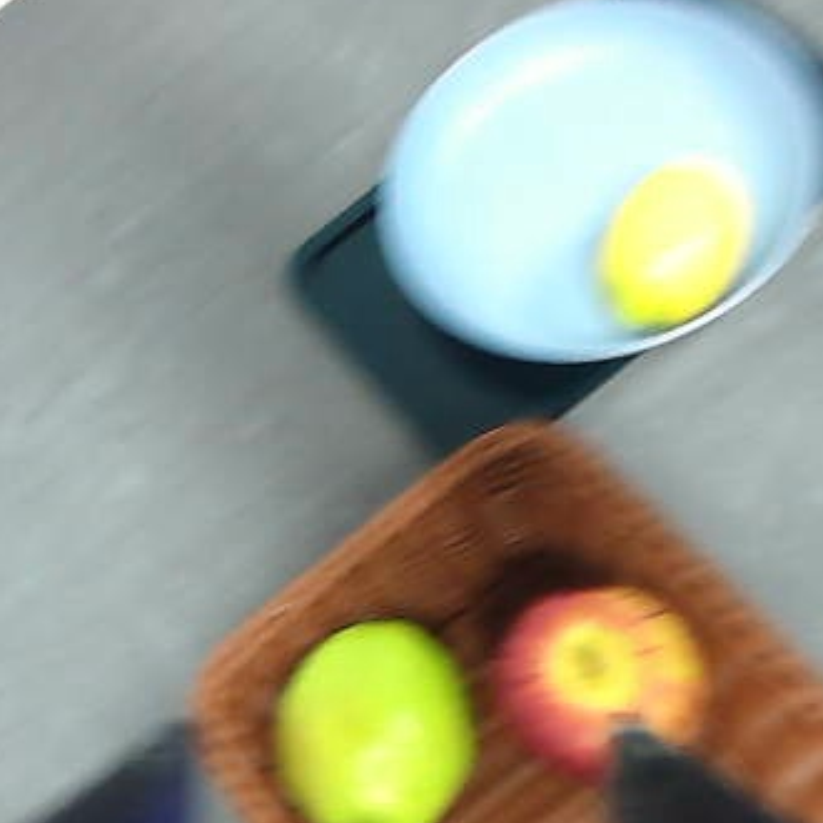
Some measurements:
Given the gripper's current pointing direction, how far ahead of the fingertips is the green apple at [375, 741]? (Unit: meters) 0.243 meters
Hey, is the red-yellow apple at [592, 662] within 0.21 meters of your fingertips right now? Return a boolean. false
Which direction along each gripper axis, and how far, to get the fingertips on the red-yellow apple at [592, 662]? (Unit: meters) 0.067 meters to the right, 0.114 meters down, 0.244 meters forward
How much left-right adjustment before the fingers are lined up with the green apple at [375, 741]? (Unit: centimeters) 1.0 centimeters to the left
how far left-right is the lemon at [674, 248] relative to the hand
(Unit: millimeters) 116 millimeters to the right
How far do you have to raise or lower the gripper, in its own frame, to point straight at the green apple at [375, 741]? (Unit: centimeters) 14.6 centimeters down
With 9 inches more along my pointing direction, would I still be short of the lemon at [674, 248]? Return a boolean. true
